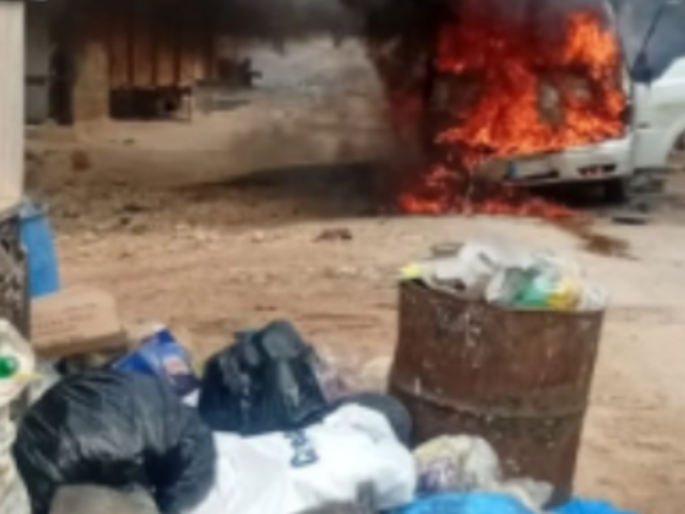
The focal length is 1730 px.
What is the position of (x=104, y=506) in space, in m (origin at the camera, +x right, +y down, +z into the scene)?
(-0.60, 0.63, 4.47)

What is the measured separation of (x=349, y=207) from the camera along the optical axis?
14.5 meters

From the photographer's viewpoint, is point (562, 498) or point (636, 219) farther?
point (636, 219)

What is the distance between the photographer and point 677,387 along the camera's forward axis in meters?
8.22

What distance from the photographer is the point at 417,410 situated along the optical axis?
5.64m

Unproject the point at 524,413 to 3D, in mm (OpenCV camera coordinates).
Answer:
(576, 494, 5458)

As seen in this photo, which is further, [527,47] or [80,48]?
[80,48]

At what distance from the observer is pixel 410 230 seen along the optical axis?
12.7 metres

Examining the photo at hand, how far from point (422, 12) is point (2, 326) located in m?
11.6

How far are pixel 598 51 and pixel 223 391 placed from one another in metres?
9.00

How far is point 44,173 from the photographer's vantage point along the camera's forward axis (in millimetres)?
16405

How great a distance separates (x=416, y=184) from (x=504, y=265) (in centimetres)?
907

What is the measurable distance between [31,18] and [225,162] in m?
2.78

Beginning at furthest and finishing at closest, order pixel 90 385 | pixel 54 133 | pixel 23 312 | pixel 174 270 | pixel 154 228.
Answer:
pixel 54 133, pixel 154 228, pixel 174 270, pixel 23 312, pixel 90 385

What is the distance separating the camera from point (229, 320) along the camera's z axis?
30.9 feet

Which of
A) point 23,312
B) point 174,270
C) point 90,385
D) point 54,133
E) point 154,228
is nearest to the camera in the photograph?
point 90,385

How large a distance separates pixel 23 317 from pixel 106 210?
8.45 meters

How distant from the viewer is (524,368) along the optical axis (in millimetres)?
5411

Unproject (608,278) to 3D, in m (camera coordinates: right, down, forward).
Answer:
(1.74, 0.14, 11.23)

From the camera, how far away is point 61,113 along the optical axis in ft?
65.0

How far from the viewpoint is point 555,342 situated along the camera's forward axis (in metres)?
5.41

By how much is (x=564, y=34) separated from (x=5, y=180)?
9.36 m

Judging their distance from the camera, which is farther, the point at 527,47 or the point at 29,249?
the point at 527,47
